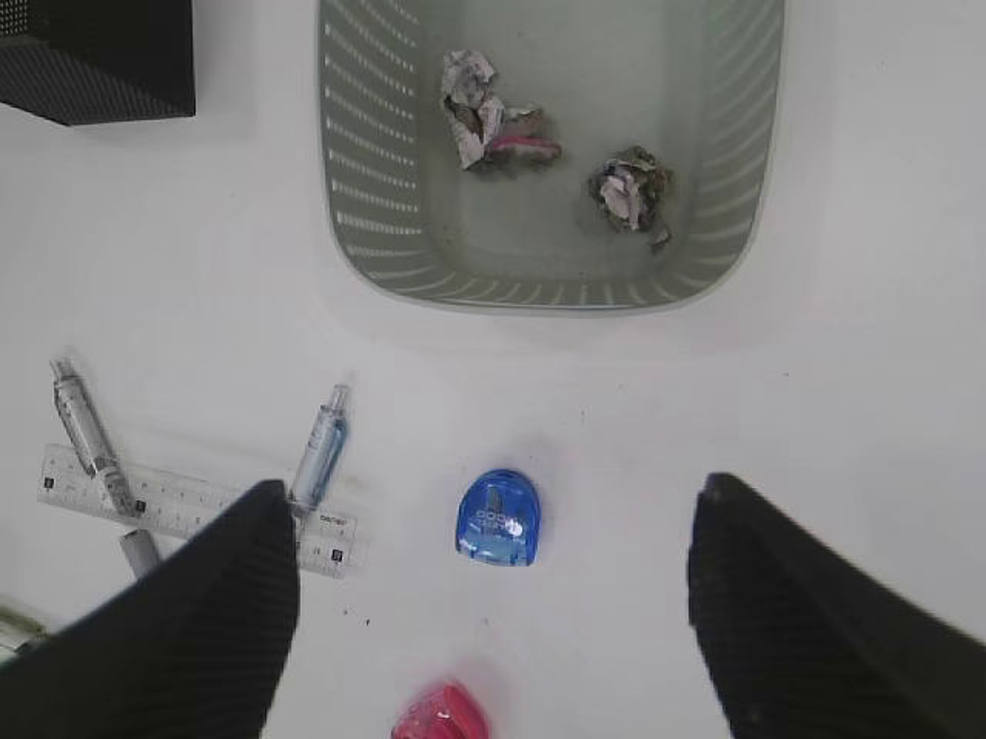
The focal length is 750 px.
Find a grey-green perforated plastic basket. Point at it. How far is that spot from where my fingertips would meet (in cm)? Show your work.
Where the fingertips would meet: pixel (488, 498), depth ≈ 12.1 cm
Grey-green perforated plastic basket: pixel (675, 77), depth ≈ 33.3 cm
Ahead = object depth − fingertip depth = 33.3 − 12.1 = 21.2 cm
Right of the fingertips ≈ 8.0 cm
Down from the fingertips ≈ -14.0 cm
Straight-line distance = √(ahead² + right² + down²) = √(21.2² + 8.0² + (-14.0)²) = 26.6 cm
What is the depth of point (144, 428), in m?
0.378
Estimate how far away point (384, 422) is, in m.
0.360
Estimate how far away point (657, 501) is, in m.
0.340
